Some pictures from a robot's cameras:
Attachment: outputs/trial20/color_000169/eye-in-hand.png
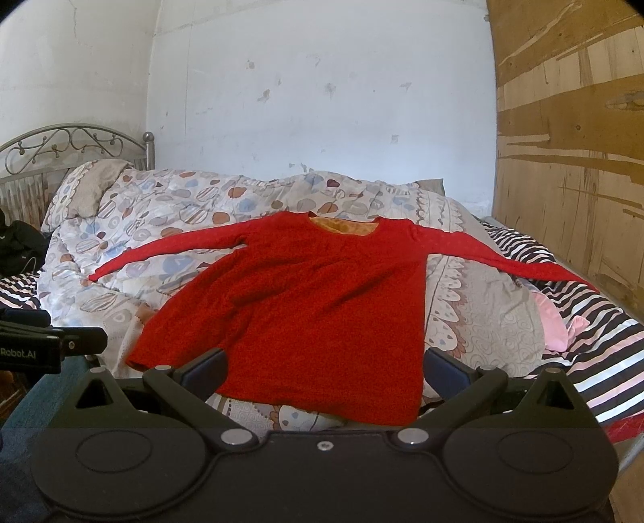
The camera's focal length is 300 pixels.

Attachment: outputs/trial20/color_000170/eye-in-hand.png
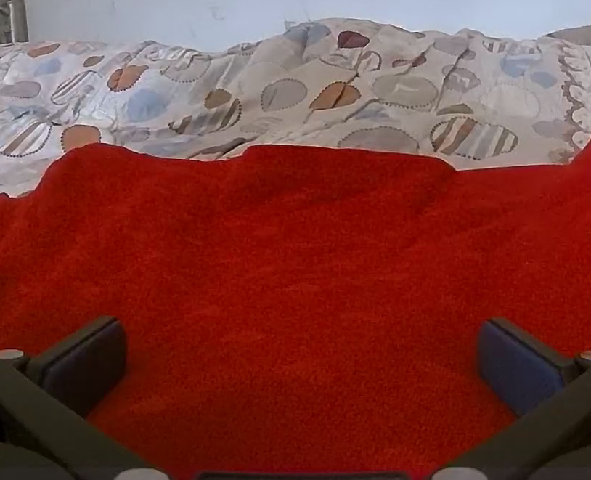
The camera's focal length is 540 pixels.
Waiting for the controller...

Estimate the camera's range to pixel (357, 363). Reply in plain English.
Looking through the camera, pixel (357, 363) is about 0.147 m away.
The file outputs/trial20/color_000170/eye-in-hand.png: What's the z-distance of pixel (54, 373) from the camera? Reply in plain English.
The camera is separated from pixel (54, 373) by 0.095 m.
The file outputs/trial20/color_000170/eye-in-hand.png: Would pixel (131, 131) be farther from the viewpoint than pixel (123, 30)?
no
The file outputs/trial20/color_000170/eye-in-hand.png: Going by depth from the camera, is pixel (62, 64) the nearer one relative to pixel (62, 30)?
yes
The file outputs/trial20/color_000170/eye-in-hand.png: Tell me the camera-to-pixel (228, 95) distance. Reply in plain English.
Along the camera's viewing axis, pixel (228, 95) is 0.626 m out.
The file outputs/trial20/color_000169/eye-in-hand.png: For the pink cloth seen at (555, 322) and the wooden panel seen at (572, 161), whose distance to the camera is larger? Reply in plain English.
When the pink cloth seen at (555, 322) and the wooden panel seen at (572, 161) are compared by camera distance, the farther is the wooden panel.
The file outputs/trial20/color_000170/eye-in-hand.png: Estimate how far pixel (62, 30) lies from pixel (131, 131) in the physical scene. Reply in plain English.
A straight line from pixel (131, 131) to pixel (62, 30) would be 1.442 m long.
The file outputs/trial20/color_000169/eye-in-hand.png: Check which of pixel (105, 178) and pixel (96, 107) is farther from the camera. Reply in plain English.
As for pixel (105, 178) and pixel (96, 107), the farther away is pixel (96, 107).
